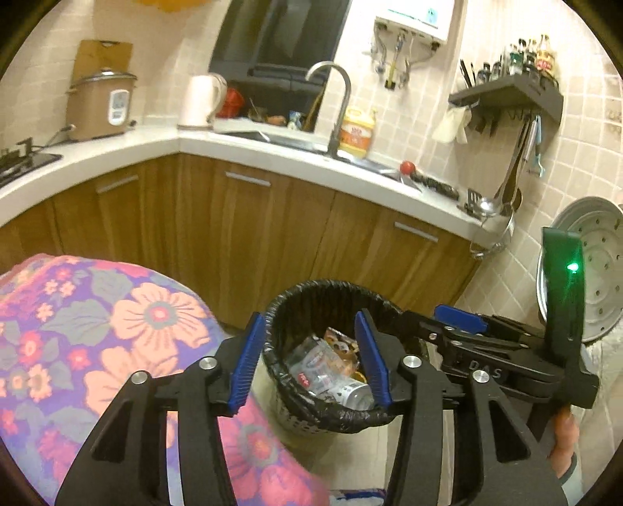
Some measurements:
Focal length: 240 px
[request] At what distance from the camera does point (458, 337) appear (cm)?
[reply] 12.4 centimeters
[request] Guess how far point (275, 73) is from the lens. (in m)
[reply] 0.964 meters
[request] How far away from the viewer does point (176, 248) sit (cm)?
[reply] 81.9 centimeters
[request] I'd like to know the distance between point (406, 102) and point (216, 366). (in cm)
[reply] 121.5 centimeters
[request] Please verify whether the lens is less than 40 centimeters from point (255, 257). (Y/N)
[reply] N
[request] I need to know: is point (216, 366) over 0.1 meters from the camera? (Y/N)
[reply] N
